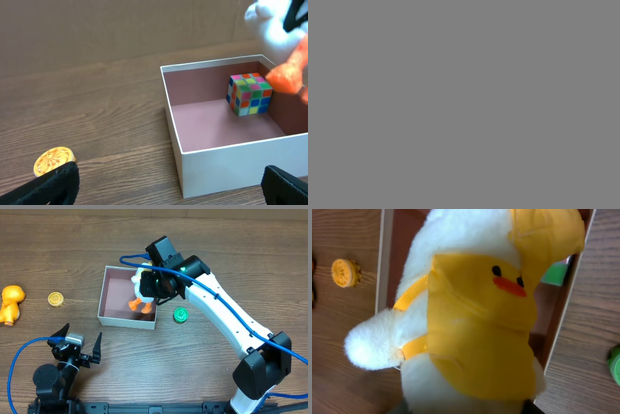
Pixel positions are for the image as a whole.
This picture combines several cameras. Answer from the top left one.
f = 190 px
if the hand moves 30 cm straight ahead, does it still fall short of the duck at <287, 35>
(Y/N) N
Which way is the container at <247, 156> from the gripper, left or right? Right
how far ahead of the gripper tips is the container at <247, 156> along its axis ~8.0 cm
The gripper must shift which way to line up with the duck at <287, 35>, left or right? Right
